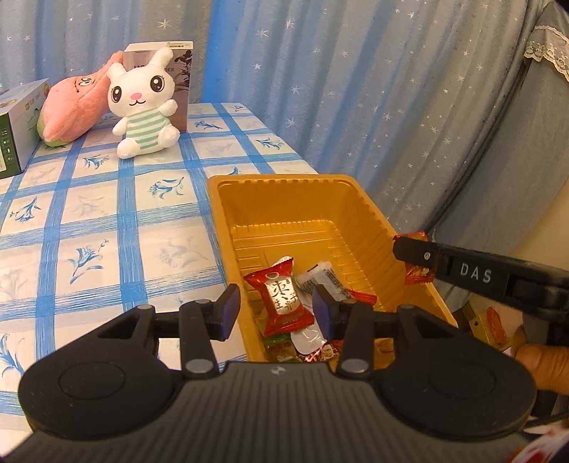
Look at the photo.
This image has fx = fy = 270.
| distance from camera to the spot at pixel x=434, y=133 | 0.917 m |
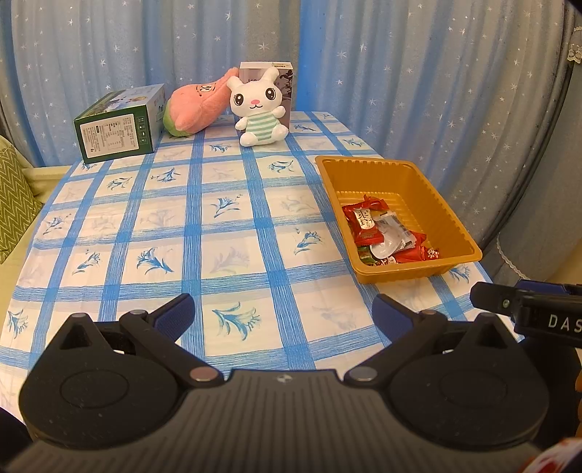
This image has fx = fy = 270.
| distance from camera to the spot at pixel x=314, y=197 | 0.506 m |
